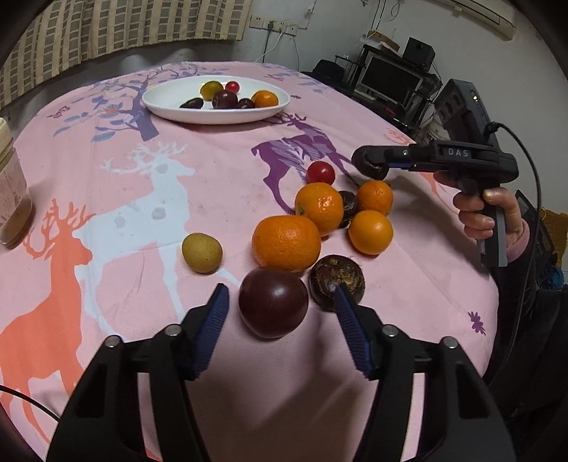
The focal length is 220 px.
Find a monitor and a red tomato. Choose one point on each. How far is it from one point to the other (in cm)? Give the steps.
Monitor: at (389, 80), depth: about 112.2 cm
Red tomato: at (320, 172), depth: about 21.3 cm
Offset across the image: about 125.5 cm
Depth offset = 112.2 - 21.3 = 90.9 cm
Distance = sqrt(offset across the image^2 + depth offset^2) = sqrt(125.5^2 + 90.9^2) = 155.0 cm
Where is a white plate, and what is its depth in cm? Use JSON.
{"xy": [170, 110], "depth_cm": 21.8}
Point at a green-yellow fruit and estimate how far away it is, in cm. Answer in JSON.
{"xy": [201, 252], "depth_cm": 12.9}
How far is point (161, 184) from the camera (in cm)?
18.2
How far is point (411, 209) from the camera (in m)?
0.249
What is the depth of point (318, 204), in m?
0.158
